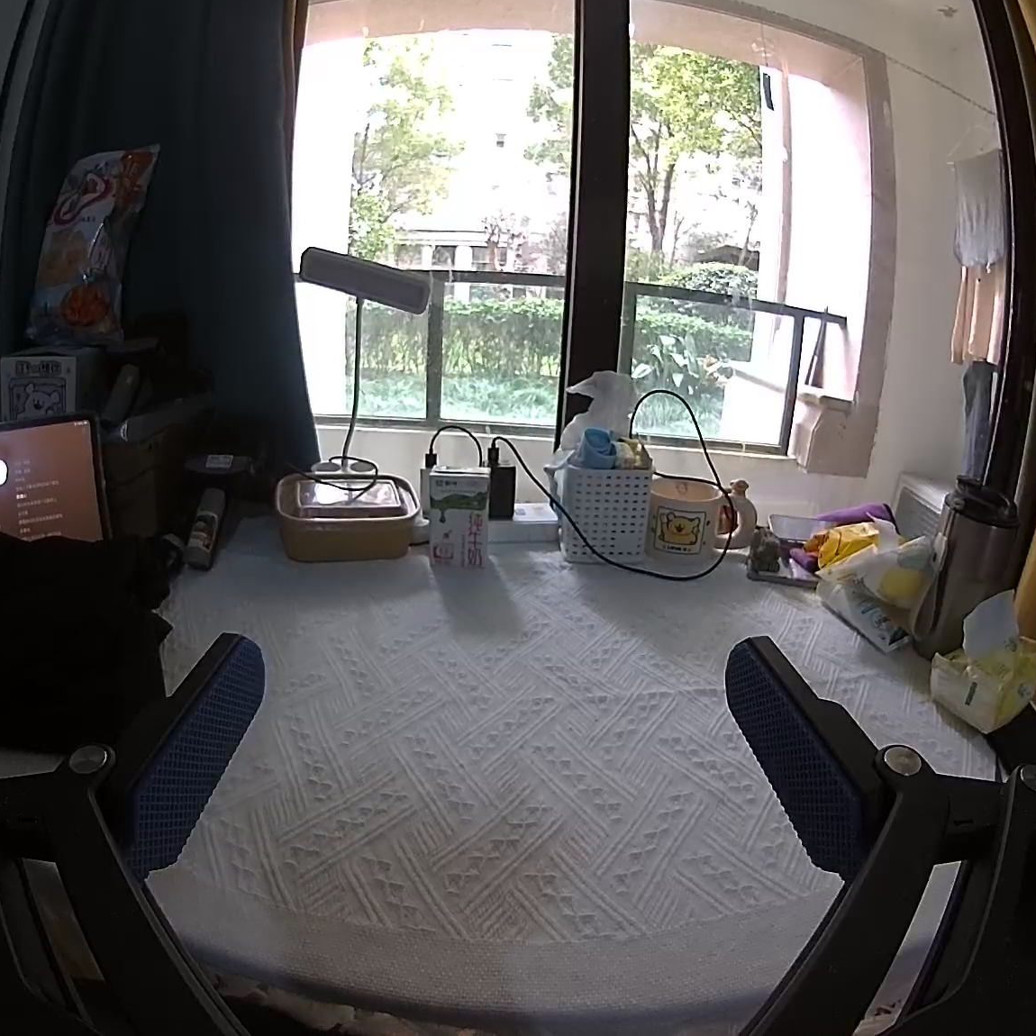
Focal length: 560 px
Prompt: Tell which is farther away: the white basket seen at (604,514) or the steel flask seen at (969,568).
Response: The white basket is farther.

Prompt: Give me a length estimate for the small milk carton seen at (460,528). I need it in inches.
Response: I'd put the small milk carton seen at (460,528) at 4.2 in.

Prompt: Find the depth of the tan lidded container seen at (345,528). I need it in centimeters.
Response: The tan lidded container seen at (345,528) sits about 57.9 cm away.

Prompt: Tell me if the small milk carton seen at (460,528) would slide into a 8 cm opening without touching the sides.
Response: yes

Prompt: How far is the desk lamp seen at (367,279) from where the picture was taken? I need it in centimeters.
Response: Maybe 56.6 cm.

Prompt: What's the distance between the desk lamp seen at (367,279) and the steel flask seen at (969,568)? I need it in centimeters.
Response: Roughly 66.9 cm in a straight line.

